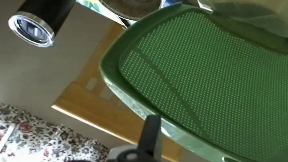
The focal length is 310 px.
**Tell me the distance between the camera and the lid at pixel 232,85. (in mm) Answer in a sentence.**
Along the camera's viewing axis, the lid at pixel 232,85 is 305 mm out.

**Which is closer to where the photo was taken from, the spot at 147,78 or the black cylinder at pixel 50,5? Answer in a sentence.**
Of the spot at 147,78 and the black cylinder at pixel 50,5, the camera is closer to the spot at 147,78.

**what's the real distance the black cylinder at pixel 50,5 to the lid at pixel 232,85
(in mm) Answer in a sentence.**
The segment joining the black cylinder at pixel 50,5 and the lid at pixel 232,85 has a length of 495 mm.

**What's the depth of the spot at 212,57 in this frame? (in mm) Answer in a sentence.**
Seen from the camera, the spot at 212,57 lies at a depth of 321 mm.

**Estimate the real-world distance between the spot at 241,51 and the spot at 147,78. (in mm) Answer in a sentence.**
The Euclidean distance from the spot at 241,51 to the spot at 147,78 measures 125 mm.

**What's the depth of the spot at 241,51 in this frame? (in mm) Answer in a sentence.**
Relative to the camera, the spot at 241,51 sits at a depth of 337 mm.

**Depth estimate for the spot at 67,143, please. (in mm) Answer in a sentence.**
In this image, the depth of the spot at 67,143 is roughly 1345 mm.

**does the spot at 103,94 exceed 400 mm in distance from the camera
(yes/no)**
Yes

